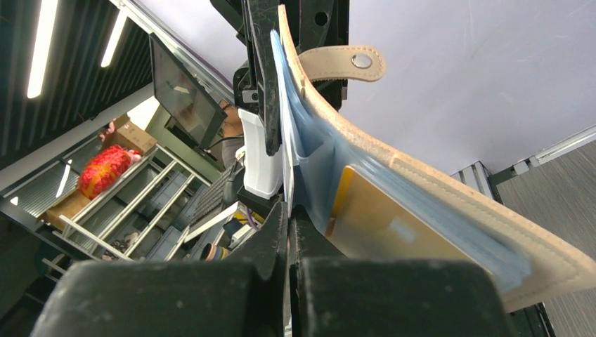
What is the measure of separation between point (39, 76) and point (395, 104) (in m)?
3.189

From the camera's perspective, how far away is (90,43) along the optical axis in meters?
2.972

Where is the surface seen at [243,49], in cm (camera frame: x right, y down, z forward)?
(-11.1, -26.9, 66.3)

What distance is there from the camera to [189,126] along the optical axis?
2.575 feet

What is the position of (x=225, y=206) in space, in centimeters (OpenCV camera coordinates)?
(-15.2, 7.7, 67.9)

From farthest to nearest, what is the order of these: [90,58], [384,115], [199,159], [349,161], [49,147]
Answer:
[199,159]
[49,147]
[90,58]
[384,115]
[349,161]

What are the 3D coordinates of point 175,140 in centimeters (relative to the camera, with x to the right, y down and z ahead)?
(-169.2, -46.0, 431.6)

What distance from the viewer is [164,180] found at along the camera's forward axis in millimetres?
4089

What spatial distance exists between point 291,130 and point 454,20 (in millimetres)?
563

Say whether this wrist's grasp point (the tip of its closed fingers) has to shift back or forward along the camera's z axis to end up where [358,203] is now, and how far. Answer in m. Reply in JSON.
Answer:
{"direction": "back", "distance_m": 0.035}

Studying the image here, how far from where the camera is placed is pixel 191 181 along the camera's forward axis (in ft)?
13.925

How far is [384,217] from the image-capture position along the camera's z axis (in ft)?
0.352

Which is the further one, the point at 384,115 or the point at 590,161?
the point at 384,115

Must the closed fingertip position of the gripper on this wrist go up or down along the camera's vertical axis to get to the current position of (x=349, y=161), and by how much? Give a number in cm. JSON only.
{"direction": "up", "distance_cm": 2.2}

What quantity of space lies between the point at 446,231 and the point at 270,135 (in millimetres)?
99

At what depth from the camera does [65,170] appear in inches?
144.74

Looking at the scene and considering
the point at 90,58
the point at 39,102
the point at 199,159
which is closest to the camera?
the point at 39,102

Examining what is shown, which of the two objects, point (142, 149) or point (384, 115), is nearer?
point (384, 115)

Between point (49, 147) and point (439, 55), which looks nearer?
point (439, 55)

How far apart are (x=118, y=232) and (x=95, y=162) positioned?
844 mm

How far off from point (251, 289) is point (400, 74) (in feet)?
2.130

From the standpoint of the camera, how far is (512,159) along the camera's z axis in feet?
2.168

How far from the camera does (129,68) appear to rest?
399.0 cm

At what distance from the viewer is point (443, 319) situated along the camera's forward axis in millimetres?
30

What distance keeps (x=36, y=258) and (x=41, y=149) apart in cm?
128.7

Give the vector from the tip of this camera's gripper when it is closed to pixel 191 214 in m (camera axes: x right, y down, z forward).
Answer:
(-1.390, 0.554, 3.969)

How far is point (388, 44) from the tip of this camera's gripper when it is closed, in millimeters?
541
